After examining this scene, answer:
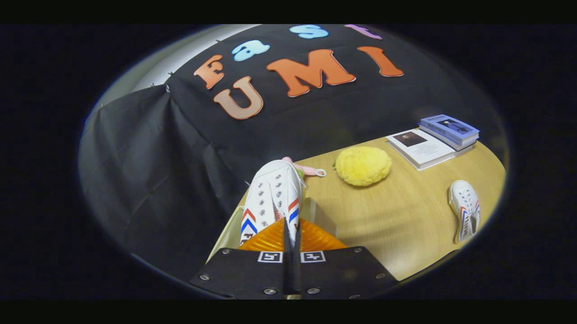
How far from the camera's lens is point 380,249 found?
223mm

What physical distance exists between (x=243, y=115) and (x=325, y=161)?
0.524 meters

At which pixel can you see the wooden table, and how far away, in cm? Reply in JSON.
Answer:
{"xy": [396, 225], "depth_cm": 24.9}

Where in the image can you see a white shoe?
(270,198)

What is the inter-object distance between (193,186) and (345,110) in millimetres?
1074

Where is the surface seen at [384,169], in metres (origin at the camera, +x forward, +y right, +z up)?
(0.343, 0.246, -0.005)

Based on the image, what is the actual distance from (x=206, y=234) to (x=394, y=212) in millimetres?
1092

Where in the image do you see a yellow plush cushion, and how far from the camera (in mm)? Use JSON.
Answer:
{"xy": [363, 165], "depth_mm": 354}

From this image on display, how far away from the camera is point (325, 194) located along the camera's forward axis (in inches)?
18.31

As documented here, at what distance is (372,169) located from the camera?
340 mm

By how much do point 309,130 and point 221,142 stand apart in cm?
58.6

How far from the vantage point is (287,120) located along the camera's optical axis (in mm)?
730

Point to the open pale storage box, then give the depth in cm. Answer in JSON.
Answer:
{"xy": [225, 236], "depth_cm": 24.8}

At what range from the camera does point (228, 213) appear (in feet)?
3.463

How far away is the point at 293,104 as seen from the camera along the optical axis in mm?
664

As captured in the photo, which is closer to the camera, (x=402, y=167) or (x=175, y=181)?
(x=402, y=167)

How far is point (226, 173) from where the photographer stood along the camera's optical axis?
41.12 inches

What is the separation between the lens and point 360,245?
0.259 metres

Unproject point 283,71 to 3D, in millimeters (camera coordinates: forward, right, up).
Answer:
(552, -44, 519)

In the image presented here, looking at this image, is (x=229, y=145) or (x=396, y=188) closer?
(x=396, y=188)

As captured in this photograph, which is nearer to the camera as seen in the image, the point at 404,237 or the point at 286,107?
the point at 404,237
